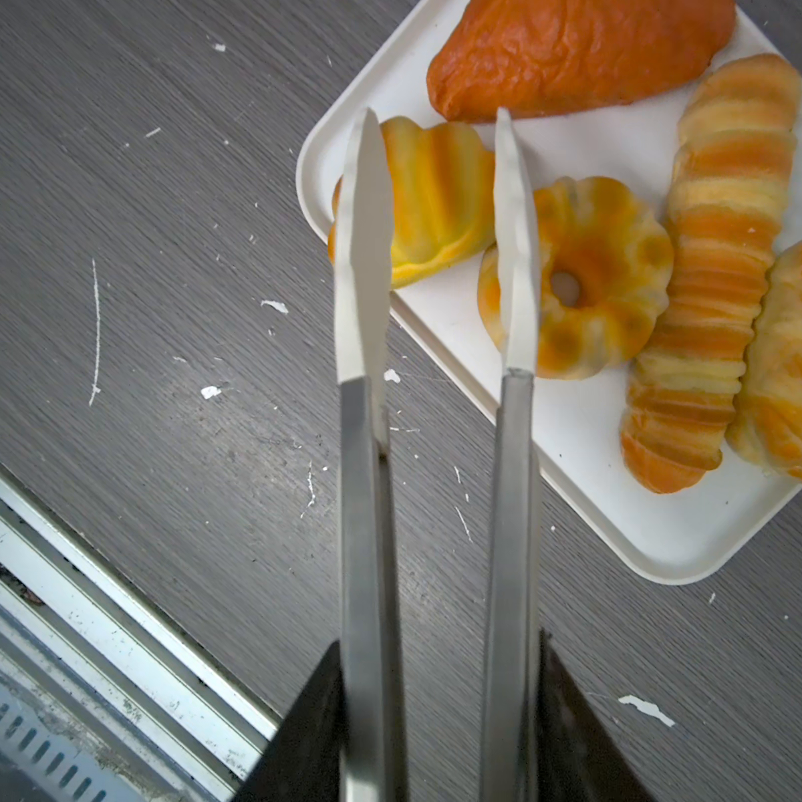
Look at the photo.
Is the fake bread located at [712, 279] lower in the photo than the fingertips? No.
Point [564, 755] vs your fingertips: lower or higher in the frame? In the frame, point [564, 755] appears lower than the fingertips.
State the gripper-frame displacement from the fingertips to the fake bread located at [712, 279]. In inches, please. The move is 5.1 in to the right, 1.7 in up and 5.9 in forward.
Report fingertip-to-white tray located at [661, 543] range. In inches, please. It's 8.0 in.
